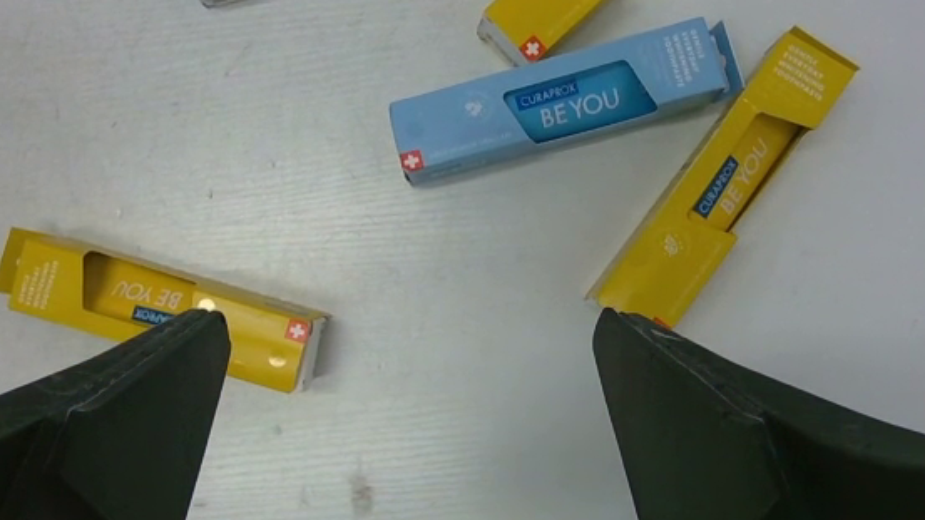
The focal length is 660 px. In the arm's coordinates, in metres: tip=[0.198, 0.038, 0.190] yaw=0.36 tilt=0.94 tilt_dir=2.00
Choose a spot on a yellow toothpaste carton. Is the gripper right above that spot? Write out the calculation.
Yellow toothpaste carton: pixel (679, 243)
Where the gripper would land: (437, 292)
Error right in the picture ≈ 0.113 m
Error up in the picture ≈ 0.025 m
Picture right, in the arm's axes = (cos(yaw), sin(yaw)) = (cos(0.36), sin(0.36)) = (0.936, 0.352)
Picture up, in the arm's axes = (-sin(yaw), cos(yaw)) = (-0.352, 0.936)
Move = error right × picture right + error up × picture up = 0.113 × (0.936, 0.352) + 0.025 × (-0.352, 0.936) = (0.097, 0.063) m
New position = tip + move = (0.198, 0.038) + (0.097, 0.063) = (0.295, 0.101) m
Distance to move = √(0.097² + 0.063²) = 0.116 m
Lined up (within 0.02 m)? 0.116 ≥ 0.02, so no
